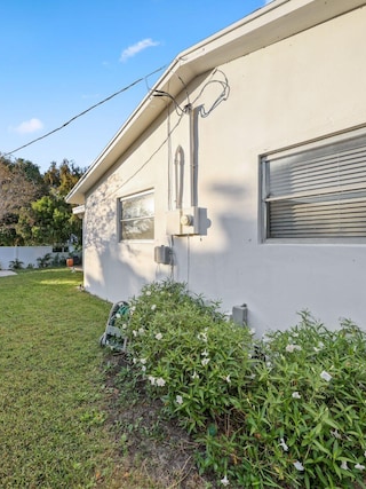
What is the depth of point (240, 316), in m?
3.828
